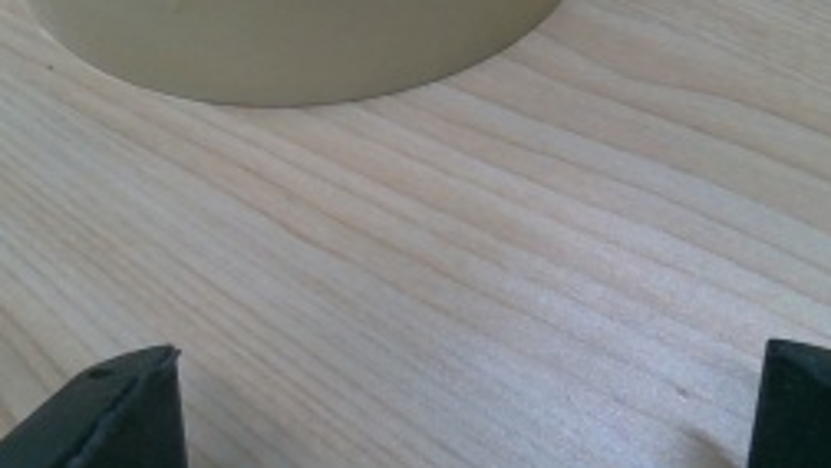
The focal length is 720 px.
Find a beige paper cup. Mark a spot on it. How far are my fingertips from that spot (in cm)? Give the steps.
Where the fingertips would meet: at (463, 384), depth ~ 11.2 cm
Beige paper cup: at (222, 18), depth ~ 11.8 cm
Forward = object depth - fingertip depth = 11.8 - 11.2 = 0.6 cm
Right of the fingertips ~ -3.9 cm
Down from the fingertips ~ -6.0 cm
Straight-line distance = sqrt(forward**2 + right**2 + down**2) = sqrt(0.6**2 + (-3.9)**2 + (-6.0)**2) = 7.2 cm
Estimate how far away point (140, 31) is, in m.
0.125
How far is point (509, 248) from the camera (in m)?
0.120
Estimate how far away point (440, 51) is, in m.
0.133
